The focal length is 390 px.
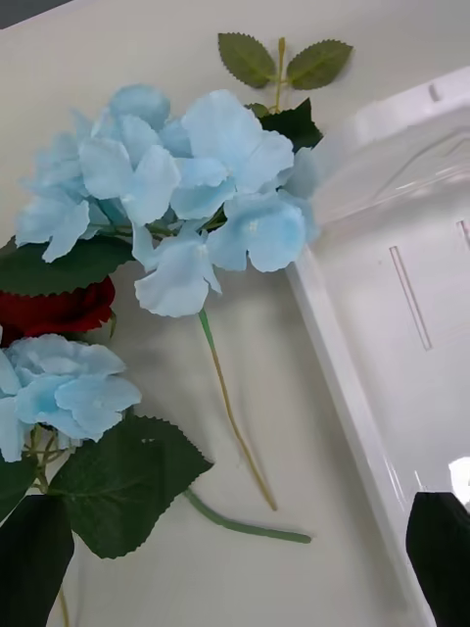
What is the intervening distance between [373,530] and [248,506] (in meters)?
0.093

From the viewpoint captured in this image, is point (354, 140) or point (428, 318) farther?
point (428, 318)

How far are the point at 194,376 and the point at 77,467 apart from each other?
9.5 cm

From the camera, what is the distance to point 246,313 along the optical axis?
0.273 metres

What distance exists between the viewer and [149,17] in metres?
0.263

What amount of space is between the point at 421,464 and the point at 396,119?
0.230 m

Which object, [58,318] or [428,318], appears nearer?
[58,318]

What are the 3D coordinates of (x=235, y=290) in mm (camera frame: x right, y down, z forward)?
(4, -17, 273)

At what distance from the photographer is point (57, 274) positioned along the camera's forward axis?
0.192 m

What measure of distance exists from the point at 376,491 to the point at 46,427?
0.771ft

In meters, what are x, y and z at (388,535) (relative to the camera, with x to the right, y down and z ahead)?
(0.115, 0.161, 0.277)

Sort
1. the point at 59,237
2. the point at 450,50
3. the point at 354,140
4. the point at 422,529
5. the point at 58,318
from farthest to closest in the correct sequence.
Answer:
the point at 450,50, the point at 58,318, the point at 59,237, the point at 354,140, the point at 422,529

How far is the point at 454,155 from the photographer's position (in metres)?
0.214

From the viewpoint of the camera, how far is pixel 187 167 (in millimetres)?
171

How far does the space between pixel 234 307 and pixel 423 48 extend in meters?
0.214

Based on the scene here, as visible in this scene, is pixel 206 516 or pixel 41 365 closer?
pixel 41 365

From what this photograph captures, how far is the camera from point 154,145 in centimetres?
16.1

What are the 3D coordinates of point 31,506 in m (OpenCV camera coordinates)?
(-0.047, 0.045, 0.090)

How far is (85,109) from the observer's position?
0.270 meters

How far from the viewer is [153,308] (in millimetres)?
183

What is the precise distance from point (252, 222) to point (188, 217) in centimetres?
3.1

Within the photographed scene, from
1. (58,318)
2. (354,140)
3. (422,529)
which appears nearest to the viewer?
(422,529)

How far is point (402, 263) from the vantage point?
260 millimetres
